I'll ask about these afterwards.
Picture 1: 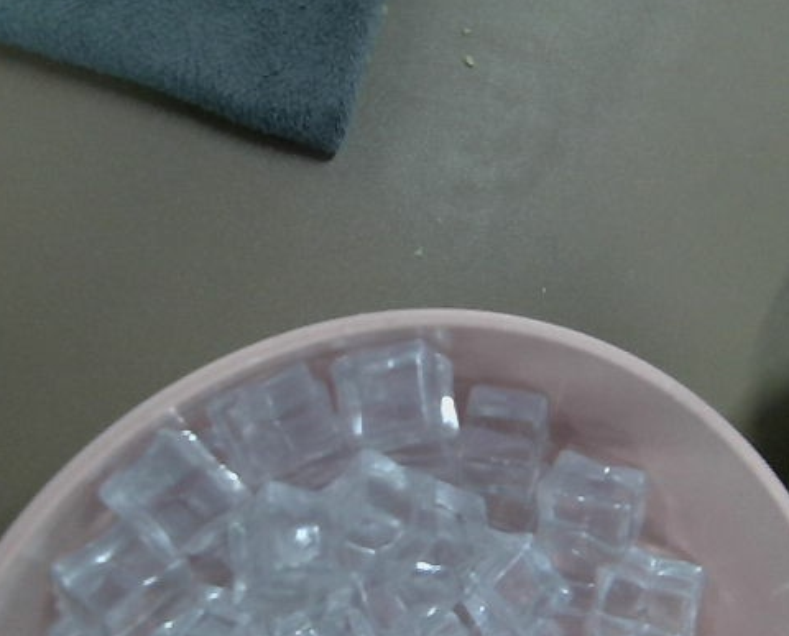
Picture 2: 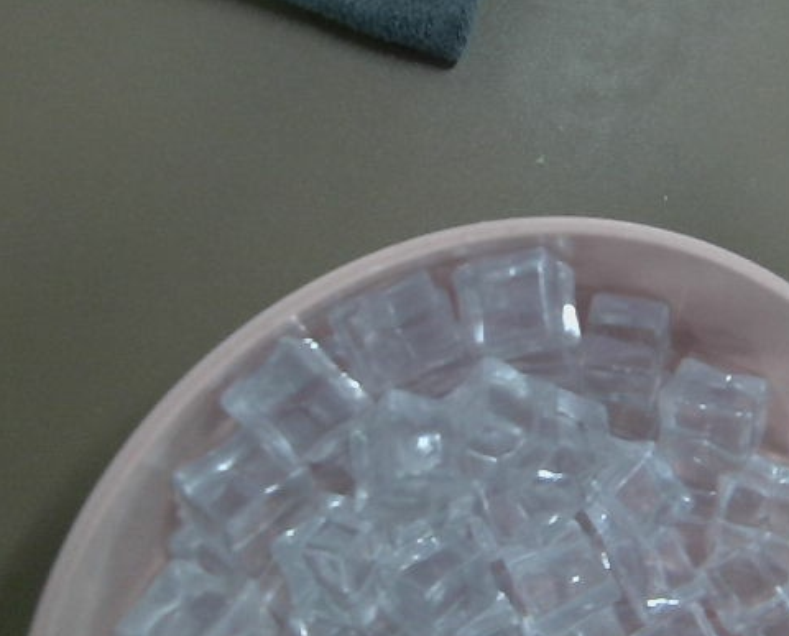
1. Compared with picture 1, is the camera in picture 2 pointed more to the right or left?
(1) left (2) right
(1) left
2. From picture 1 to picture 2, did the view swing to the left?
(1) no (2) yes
(2) yes
